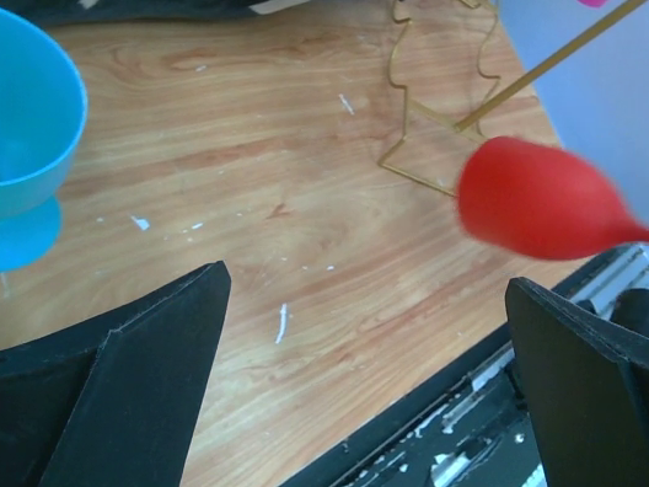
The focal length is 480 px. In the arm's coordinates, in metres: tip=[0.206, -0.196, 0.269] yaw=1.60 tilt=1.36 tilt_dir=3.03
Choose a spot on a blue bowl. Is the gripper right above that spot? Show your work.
Blue bowl: at (25, 86)
Going straight down, the gripper lands at: (176, 370)
Offset right in the picture ≈ -0.123 m
Offset up in the picture ≈ 0.110 m
Picture right, in the arm's axes = (cos(yaw), sin(yaw)) = (cos(1.60), sin(1.60)) = (-0.029, 1.000)
Picture up, in the arm's axes = (-sin(yaw), cos(yaw)) = (-1.000, -0.029)
Move = offset right × picture right + offset up × picture up = -0.123 × (-0.029, 1.000) + 0.110 × (-1.000, -0.029) = (-0.106, -0.126) m
New position = tip + move = (0.206, -0.196) + (-0.106, -0.126) = (0.100, -0.322) m
Distance to move = √((-0.106)² + (-0.126)²) = 0.165 m
Lined up (within 0.02 m)? 0.165 ≥ 0.02, so no
